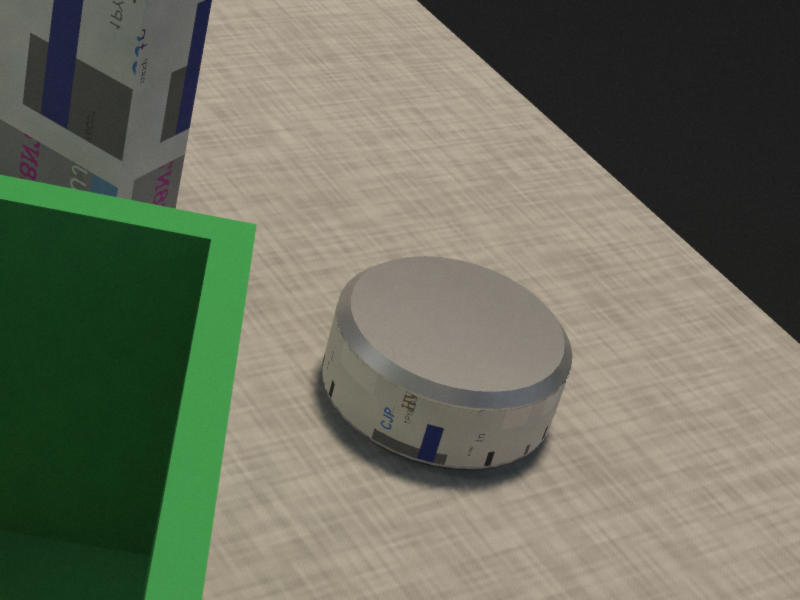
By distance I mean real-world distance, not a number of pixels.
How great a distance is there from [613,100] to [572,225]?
1.763 metres

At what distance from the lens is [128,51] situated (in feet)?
1.772

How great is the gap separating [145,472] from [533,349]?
15.7cm

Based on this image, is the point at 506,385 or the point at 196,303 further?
the point at 506,385

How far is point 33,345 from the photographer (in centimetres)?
45.9

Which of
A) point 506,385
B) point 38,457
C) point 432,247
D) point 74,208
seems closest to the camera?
point 74,208

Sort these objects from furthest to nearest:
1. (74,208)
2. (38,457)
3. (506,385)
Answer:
(506,385) > (38,457) > (74,208)

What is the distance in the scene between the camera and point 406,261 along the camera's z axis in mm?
607

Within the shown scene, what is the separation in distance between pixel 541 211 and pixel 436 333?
0.549ft

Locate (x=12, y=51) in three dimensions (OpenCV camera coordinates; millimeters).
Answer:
(-132, -85, 569)

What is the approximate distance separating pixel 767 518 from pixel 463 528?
116 mm

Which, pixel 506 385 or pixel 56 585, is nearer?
pixel 56 585

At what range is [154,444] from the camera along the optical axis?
0.479m

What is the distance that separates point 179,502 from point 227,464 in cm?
19.4

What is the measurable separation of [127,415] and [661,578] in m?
0.191

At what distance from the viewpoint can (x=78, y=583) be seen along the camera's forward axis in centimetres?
48.9

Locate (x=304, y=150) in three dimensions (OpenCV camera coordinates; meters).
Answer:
(-0.041, -0.065, 0.724)

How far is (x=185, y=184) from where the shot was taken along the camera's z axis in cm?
68.1

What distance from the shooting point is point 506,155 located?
76.0cm

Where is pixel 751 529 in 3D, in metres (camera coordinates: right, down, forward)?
(0.123, 0.080, 0.583)

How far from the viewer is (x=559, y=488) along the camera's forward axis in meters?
0.578

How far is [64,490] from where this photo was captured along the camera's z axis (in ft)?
1.606
